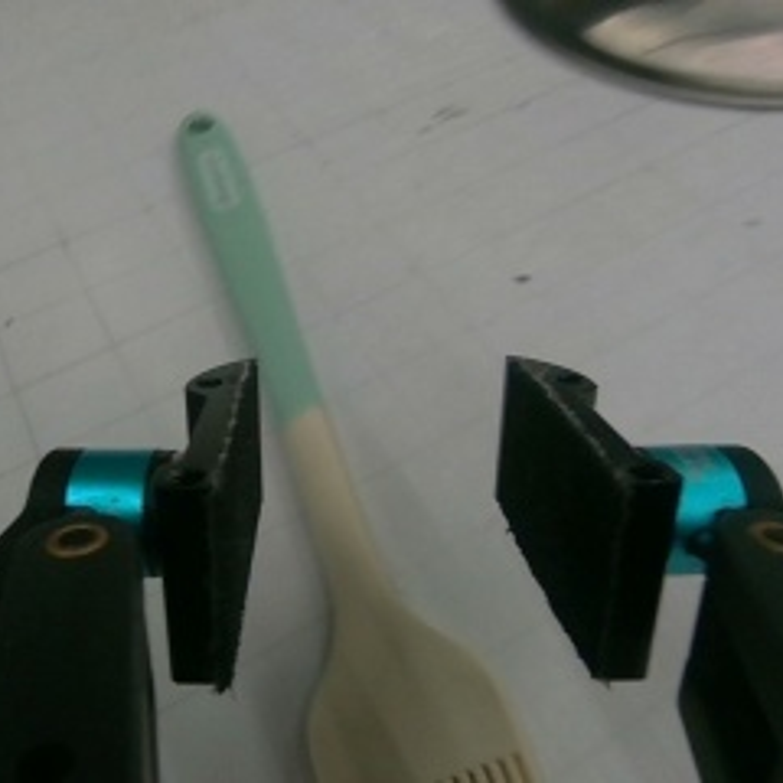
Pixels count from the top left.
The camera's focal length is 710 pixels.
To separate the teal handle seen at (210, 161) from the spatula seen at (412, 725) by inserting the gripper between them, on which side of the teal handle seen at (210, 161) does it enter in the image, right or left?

right

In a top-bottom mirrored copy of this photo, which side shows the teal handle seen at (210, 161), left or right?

left

